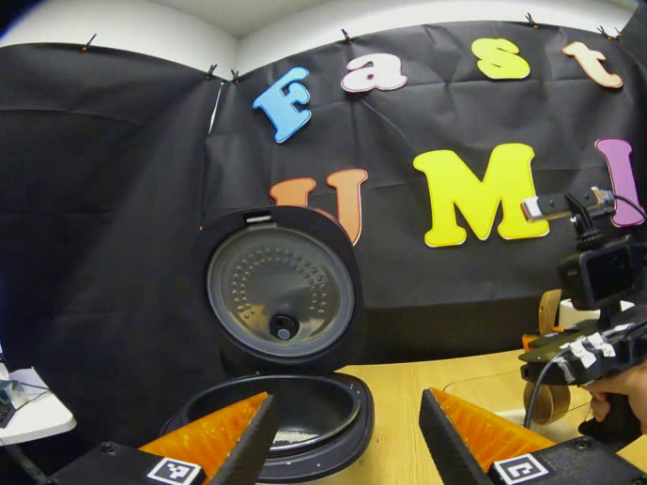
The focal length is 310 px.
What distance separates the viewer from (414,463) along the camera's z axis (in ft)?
0.90

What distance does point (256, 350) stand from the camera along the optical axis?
369 mm

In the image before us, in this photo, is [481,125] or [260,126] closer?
[481,125]

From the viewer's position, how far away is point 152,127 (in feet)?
2.90

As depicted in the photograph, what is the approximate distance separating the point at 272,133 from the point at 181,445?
3.533 feet

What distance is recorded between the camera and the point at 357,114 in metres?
0.88

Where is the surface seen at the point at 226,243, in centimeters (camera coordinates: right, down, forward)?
(-11.5, 0.0, 34.1)

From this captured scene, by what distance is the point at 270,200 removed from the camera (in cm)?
94.9

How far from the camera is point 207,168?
1034 millimetres

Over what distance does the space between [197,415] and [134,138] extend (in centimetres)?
101.0

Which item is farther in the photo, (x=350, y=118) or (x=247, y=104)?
(x=247, y=104)

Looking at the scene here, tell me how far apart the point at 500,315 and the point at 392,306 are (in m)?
0.30

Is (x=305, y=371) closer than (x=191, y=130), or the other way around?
(x=305, y=371)

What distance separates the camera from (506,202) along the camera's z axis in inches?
25.90

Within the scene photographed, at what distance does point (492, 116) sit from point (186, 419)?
3.216ft

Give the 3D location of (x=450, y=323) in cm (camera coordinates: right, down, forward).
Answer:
(33.2, 23.8, 70.3)

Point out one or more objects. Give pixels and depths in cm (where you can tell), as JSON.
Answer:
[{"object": "rice cooker", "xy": [289, 428], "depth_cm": 31.9}, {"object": "small white desk", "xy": [26, 409]}]

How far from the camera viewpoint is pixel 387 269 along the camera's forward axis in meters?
0.77
